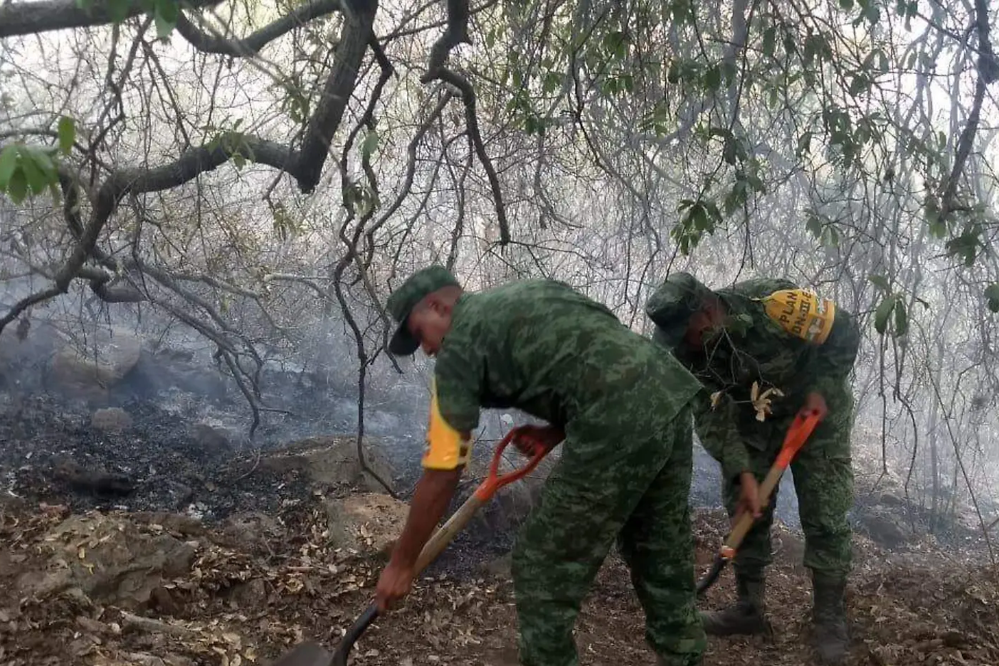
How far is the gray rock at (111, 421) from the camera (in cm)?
664.6
